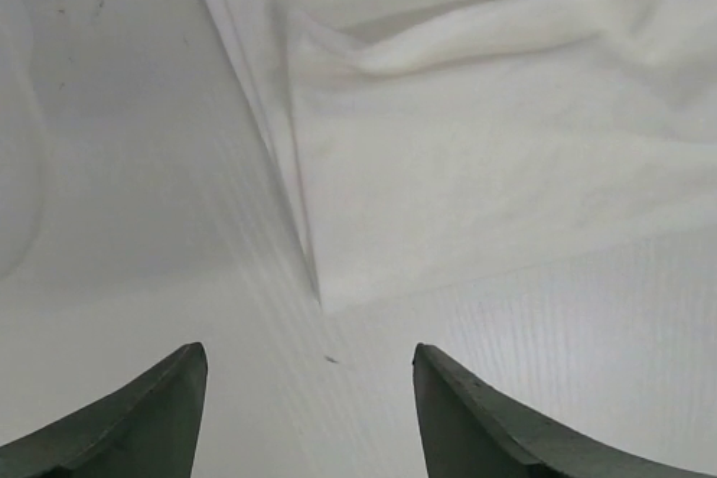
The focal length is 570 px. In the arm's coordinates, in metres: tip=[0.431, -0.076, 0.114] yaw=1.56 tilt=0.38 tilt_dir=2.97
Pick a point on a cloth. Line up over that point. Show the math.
Cloth: at (481, 104)
Where the gripper would land: (295, 215)
Error right in the image ≈ 0.070 m
Error up in the image ≈ 0.045 m
Image right, in the arm's axes = (cos(yaw), sin(yaw)) = (cos(1.56), sin(1.56)) = (0.011, 1.000)
Image up, in the arm's axes = (-sin(yaw), cos(yaw)) = (-1.000, 0.011)
Move = error right × image right + error up × image up = 0.070 × (0.011, 1.000) + 0.045 × (-1.000, 0.011) = (-0.044, 0.070) m
Target = tip + move = (0.431, -0.076) + (-0.044, 0.070) = (0.387, -0.006) m
Length of the move = √((-0.044)² + 0.070²) = 0.083 m
Lined up before moving (within 0.02 m)? 0.083 ≥ 0.02, so no
